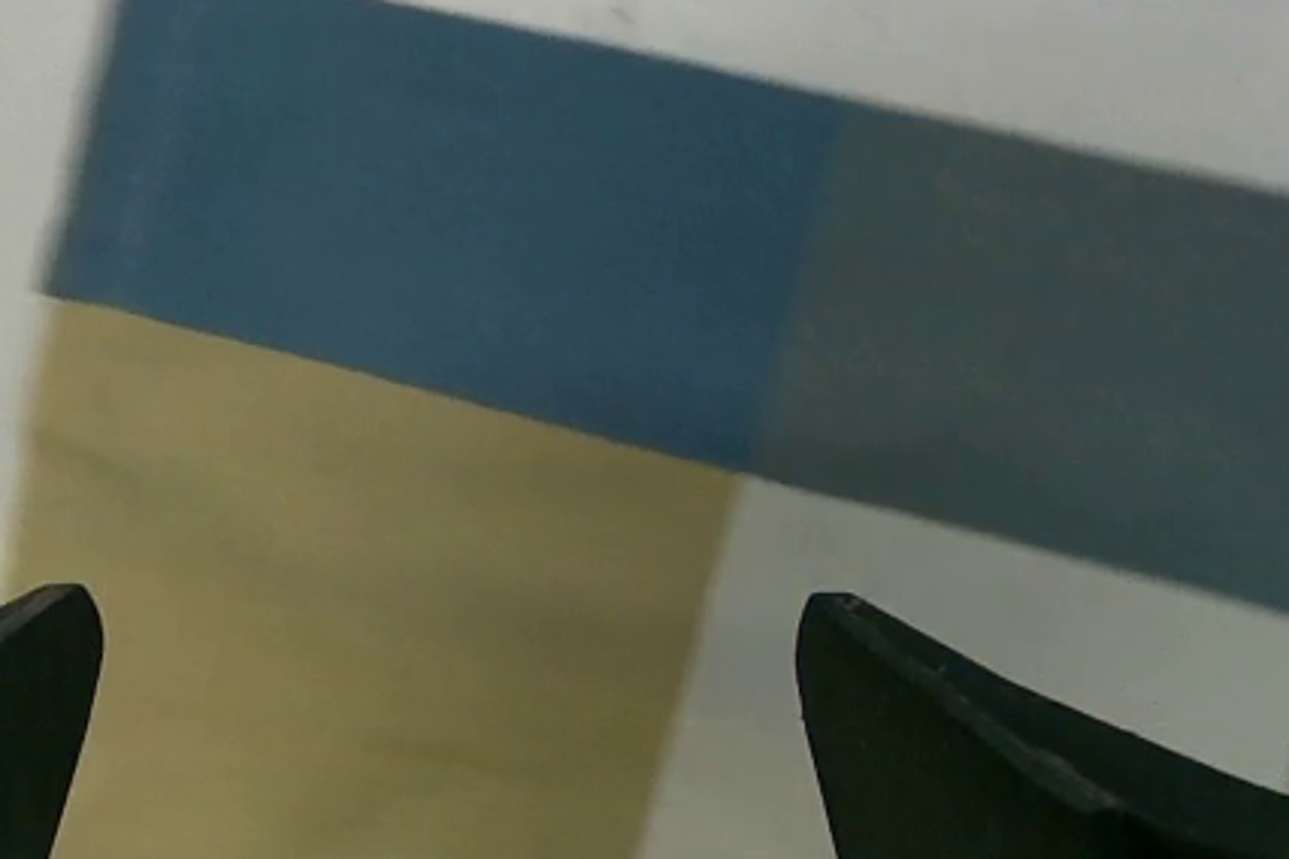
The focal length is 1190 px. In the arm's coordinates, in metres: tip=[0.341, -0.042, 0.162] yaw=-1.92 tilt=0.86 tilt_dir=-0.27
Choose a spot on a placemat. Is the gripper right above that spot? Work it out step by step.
Placemat: pixel (413, 642)
Spot straight below the gripper: (521, 531)
Offset right in the image ~ -0.027 m
Offset up in the image ~ -0.028 m
Image right, in the arm's axes = (cos(yaw), sin(yaw)) = (cos(-1.92), sin(-1.92)) = (-0.342, -0.940)
Image up, in the arm's axes = (-sin(yaw), cos(yaw)) = (0.940, -0.342)
Move = offset right * image right + offset up * image up = -0.027 * (-0.342, -0.940) + (-0.028) * (0.940, -0.342) = (-0.017, 0.035) m
New position = tip + move = (0.341, -0.042) + (-0.017, 0.035) = (0.324, -0.007) m
Distance to move = sqrt((-0.017)**2 + 0.035**2) = 0.039 m
Lined up (within 0.02 m)? 0.039 >= 0.02, so no
